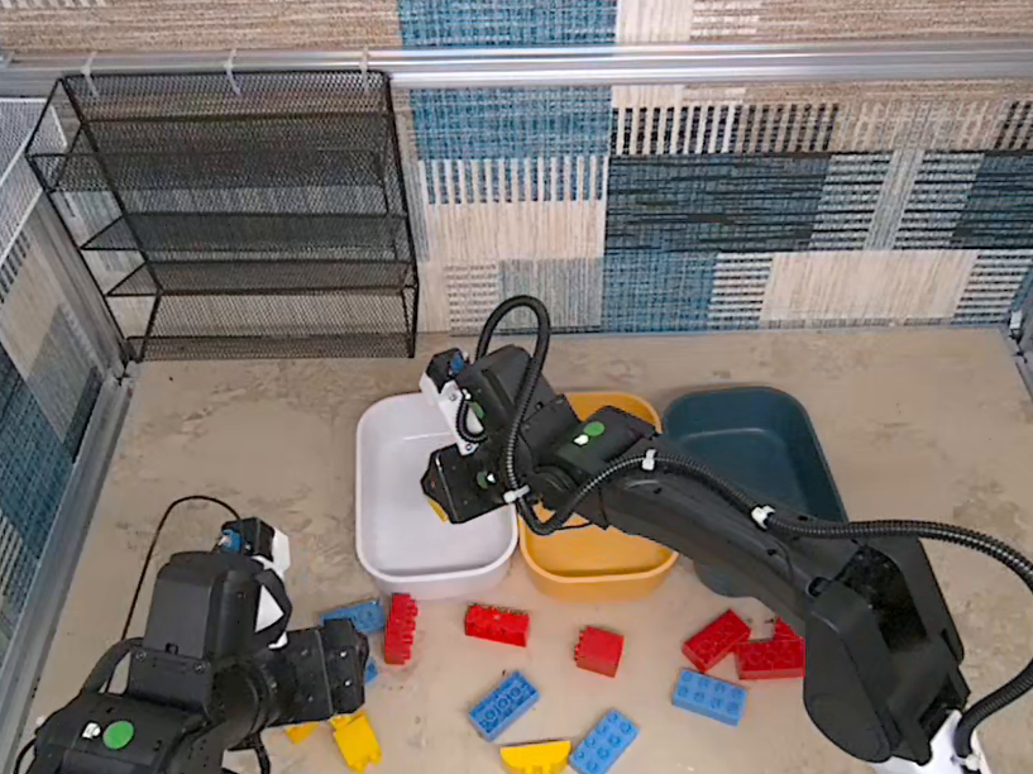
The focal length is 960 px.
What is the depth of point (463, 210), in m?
1.127
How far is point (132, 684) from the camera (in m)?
0.561
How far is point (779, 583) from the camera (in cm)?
59.5
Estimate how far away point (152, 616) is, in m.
0.560
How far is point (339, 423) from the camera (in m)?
1.156
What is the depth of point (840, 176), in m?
1.100
